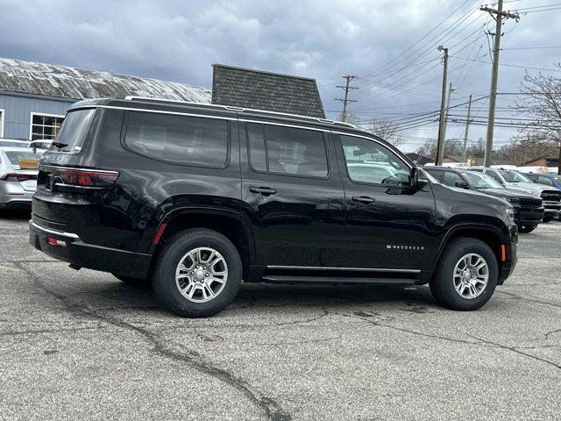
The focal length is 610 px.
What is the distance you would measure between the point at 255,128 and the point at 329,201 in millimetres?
1017

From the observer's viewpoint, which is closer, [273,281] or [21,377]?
[21,377]

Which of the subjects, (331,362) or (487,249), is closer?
(331,362)

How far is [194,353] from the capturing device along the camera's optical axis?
15.2 ft

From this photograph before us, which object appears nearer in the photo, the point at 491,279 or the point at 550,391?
the point at 550,391

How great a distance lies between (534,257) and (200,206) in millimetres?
9017

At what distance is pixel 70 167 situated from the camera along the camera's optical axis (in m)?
5.36

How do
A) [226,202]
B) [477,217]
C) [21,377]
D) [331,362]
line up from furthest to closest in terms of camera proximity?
[477,217] → [226,202] → [331,362] → [21,377]

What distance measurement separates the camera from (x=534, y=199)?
16.5 meters

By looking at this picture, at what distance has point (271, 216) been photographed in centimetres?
577

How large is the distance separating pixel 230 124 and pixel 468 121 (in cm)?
4852

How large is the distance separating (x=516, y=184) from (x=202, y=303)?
727 inches

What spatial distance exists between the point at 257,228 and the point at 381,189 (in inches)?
57.2

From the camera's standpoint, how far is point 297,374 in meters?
4.32

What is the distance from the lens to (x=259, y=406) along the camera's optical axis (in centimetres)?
371

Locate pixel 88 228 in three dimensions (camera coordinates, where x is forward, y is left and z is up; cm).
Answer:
(531, 168, -16)

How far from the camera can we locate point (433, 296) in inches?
286

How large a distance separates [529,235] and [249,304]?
13.1 meters

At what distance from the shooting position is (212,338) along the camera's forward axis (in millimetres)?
5035

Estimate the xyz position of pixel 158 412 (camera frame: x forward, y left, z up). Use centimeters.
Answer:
(353, 71, -117)

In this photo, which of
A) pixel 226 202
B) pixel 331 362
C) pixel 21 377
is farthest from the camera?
pixel 226 202

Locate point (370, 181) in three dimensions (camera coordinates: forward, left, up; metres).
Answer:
(6.32, -0.93, 0.31)

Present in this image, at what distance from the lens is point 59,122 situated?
81.8 ft
